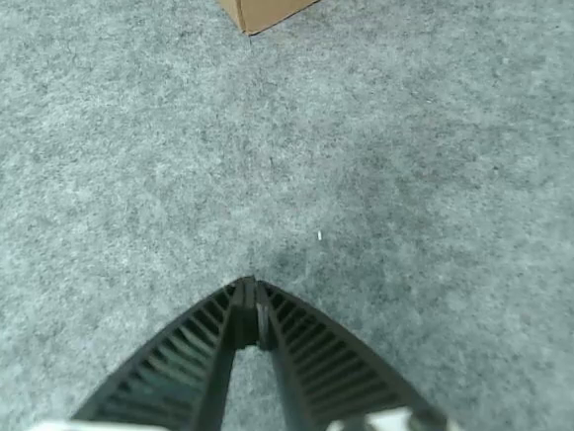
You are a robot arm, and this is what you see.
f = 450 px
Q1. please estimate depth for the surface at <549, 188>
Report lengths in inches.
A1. 6.9

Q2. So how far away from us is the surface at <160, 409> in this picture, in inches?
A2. 3.1

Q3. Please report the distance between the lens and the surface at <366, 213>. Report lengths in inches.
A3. 6.9

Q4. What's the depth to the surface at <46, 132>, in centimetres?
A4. 20.0

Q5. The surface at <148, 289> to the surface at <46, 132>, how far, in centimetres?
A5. 9.0

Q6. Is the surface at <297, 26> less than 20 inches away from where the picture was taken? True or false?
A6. true

